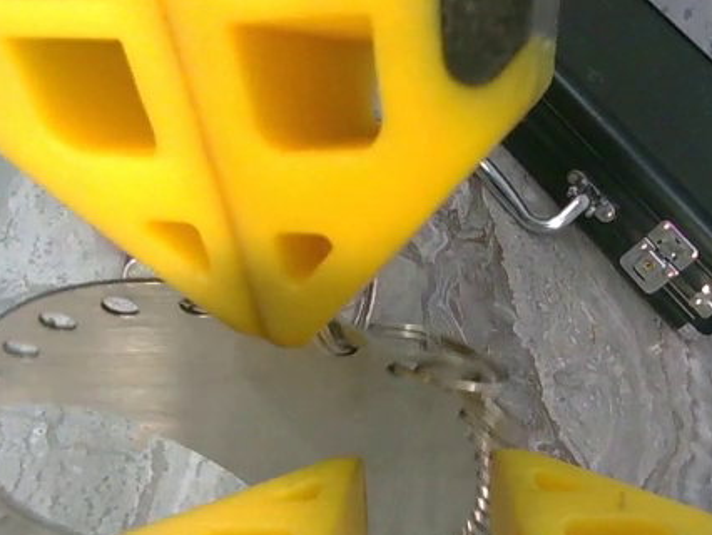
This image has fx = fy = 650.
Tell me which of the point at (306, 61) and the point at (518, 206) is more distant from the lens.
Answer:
point at (518, 206)
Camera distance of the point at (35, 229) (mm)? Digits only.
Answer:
254
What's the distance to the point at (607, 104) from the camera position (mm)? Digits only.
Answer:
356
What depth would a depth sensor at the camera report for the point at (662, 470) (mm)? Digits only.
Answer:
302
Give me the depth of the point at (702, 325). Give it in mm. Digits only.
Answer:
342
